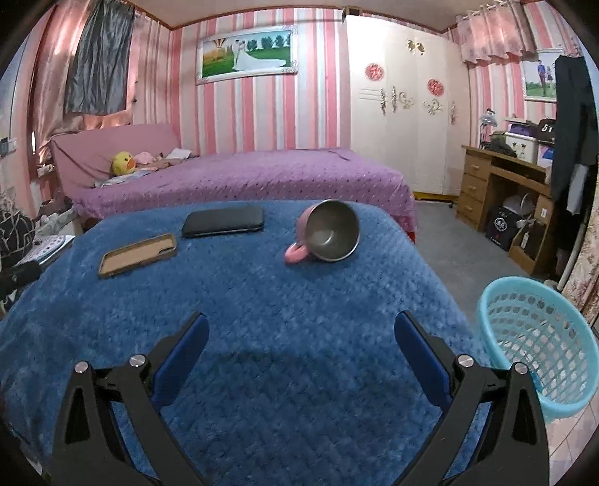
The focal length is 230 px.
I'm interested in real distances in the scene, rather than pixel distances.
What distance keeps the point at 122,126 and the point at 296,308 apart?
8.241 feet

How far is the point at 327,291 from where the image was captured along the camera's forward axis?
0.248 meters

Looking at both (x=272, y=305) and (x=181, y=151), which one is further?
(x=181, y=151)

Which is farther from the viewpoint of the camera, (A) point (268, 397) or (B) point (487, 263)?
(B) point (487, 263)

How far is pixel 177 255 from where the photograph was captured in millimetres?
326

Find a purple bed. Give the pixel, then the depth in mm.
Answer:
[243,179], 1002 mm

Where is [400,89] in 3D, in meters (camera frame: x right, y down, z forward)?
(1.051, -1.644, 1.855)

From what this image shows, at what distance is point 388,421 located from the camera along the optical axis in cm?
11.8

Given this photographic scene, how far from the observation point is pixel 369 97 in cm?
192.1

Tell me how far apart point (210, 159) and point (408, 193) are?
5.645 ft

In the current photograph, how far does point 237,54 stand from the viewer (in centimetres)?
210.3

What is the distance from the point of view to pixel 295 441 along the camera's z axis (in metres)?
0.111

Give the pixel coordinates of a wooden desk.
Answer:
(502, 186)

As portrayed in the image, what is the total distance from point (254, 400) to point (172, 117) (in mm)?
3425

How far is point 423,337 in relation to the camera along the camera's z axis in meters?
0.080

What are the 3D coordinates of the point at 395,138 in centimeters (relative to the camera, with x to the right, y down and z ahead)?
(100.6, -113.1, 210.4)

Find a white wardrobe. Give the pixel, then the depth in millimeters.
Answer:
(404, 126), 2040 millimeters

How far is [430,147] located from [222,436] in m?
2.796

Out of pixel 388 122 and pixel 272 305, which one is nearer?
pixel 272 305

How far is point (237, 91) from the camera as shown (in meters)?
2.356

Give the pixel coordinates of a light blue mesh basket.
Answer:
[539,336]
